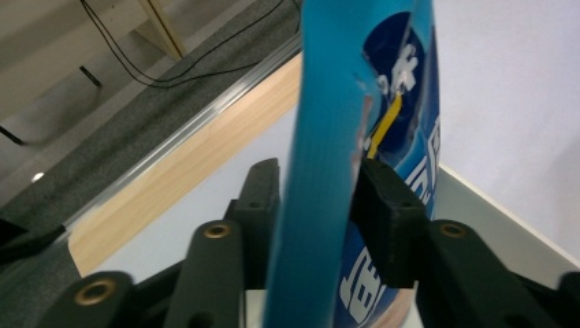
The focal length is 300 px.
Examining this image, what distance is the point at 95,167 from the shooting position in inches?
47.54

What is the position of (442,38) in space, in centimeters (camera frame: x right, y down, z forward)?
(20.0, -16.5, 38.8)

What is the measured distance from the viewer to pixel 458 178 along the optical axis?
216 millimetres

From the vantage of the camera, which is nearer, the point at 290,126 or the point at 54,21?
the point at 290,126

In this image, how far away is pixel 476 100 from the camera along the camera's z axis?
1.112ft

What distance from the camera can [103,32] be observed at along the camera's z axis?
113.3 centimetres

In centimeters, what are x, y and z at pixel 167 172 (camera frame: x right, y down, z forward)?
(-15.4, 1.1, 37.2)

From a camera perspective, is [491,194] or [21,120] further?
[21,120]

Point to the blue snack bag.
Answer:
[328,103]

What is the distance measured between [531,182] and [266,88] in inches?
12.74

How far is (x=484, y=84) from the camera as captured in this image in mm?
348

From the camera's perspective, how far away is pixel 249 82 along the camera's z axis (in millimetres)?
1287

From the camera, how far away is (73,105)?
1392mm

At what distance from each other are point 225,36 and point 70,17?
25.22 inches

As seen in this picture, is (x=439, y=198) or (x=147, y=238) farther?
(x=147, y=238)

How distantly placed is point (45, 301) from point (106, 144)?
609 millimetres

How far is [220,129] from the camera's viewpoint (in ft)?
1.28

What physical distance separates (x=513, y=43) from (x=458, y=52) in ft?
0.22
